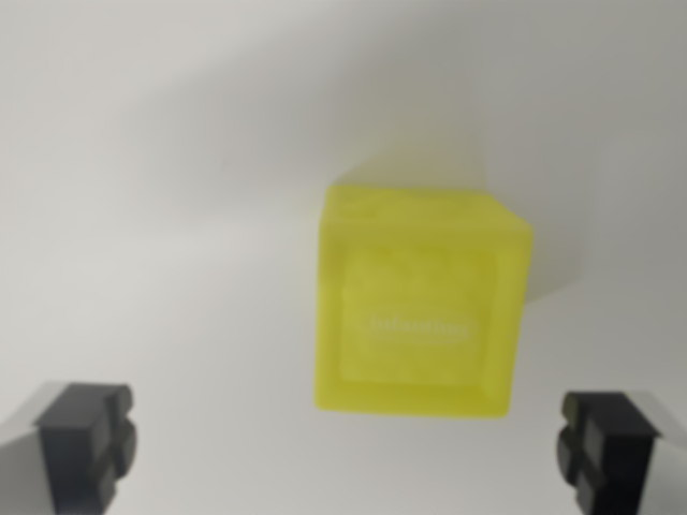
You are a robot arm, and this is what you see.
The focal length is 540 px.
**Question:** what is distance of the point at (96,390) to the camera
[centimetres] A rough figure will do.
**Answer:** 11 centimetres.

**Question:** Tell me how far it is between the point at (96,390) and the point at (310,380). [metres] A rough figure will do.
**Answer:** 0.11 metres.

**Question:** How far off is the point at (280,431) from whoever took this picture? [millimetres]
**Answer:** 210 millimetres.

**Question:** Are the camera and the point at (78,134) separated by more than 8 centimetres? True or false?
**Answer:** True.

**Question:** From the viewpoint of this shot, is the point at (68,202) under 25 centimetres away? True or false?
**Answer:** True.

